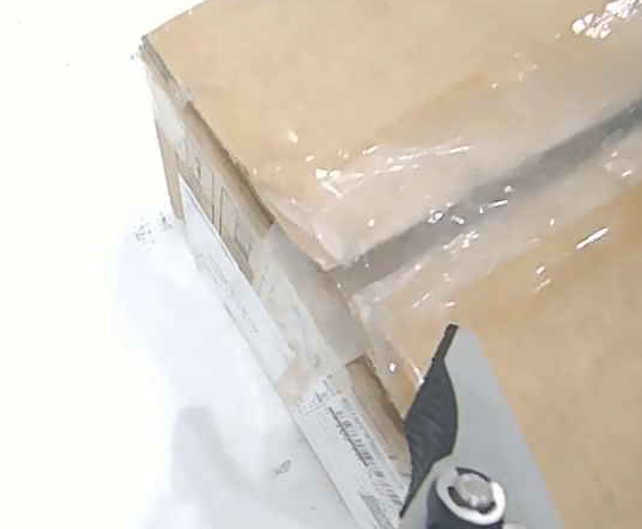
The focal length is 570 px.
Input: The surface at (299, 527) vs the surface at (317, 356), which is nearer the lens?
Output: surface at (317, 356)
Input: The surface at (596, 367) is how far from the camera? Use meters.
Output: 0.196
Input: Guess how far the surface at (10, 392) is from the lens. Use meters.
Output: 0.306
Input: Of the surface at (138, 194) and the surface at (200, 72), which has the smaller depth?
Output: surface at (200, 72)
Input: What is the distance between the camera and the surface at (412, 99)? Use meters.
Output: 0.212
